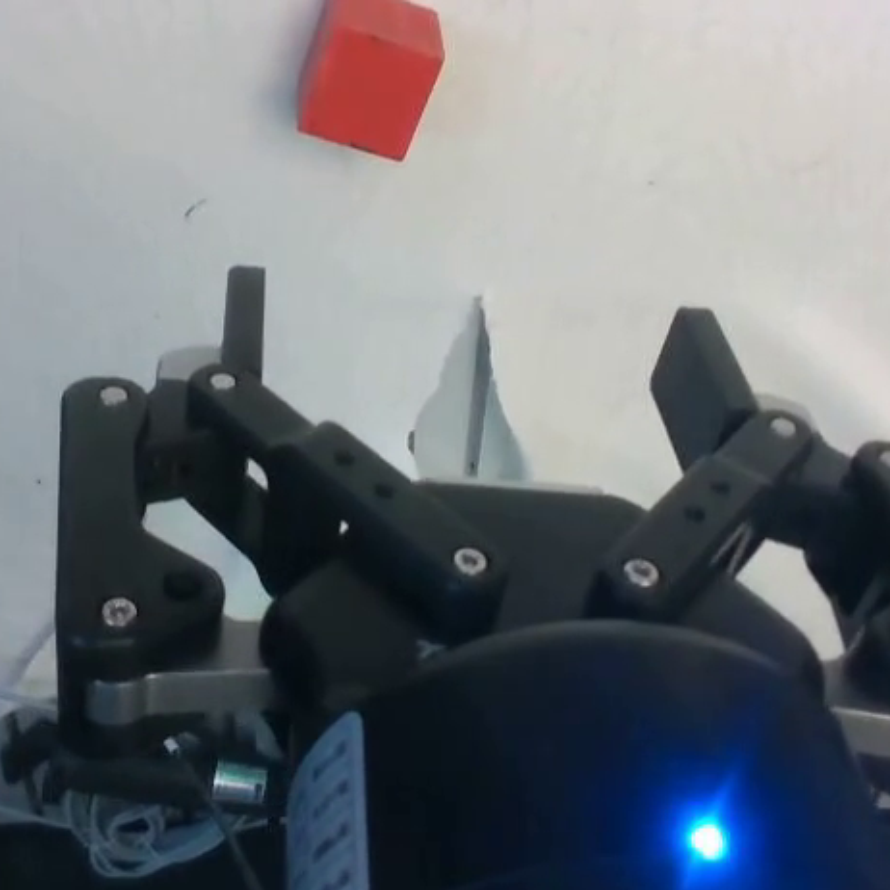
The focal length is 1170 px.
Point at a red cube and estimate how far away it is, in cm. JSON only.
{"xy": [376, 58], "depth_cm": 48.2}
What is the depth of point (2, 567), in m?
0.76
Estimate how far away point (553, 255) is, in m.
0.60
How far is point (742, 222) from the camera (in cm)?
59.4
